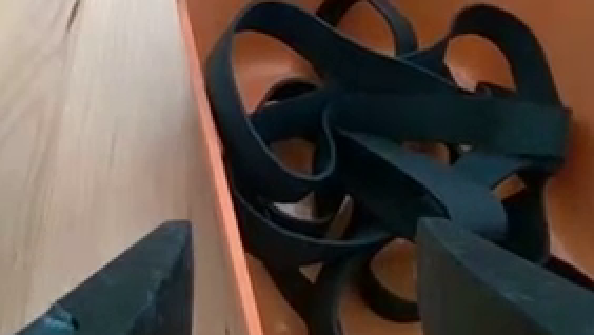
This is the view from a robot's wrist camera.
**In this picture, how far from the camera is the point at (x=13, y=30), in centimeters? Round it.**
About 27 cm from the camera.

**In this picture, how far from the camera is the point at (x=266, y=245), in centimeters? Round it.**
About 20 cm from the camera.

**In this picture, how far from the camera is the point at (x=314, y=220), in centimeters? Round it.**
About 22 cm from the camera.

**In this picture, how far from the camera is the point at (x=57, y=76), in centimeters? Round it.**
About 26 cm from the camera.

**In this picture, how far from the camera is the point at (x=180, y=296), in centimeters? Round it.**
About 9 cm from the camera.

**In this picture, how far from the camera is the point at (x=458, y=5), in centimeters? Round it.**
About 28 cm from the camera.

